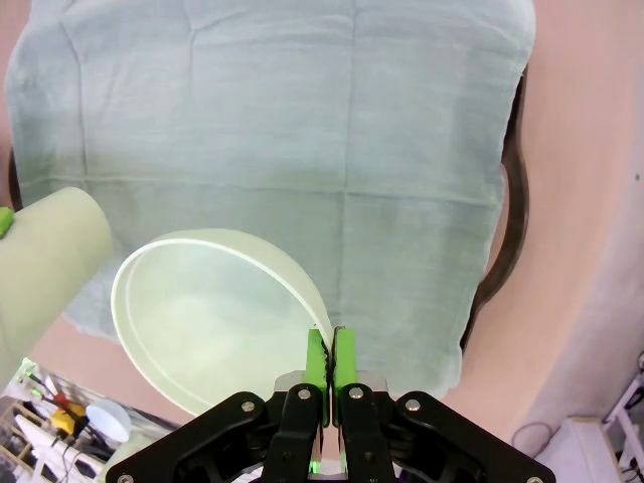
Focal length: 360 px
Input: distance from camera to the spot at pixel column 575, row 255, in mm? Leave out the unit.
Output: 234
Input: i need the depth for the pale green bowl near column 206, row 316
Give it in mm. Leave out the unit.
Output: 182
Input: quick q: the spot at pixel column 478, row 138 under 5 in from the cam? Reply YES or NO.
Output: NO
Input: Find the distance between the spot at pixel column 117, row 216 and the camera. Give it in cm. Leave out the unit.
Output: 27.7
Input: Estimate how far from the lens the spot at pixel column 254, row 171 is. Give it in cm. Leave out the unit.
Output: 24.1
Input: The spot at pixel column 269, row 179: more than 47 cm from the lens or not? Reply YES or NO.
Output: NO
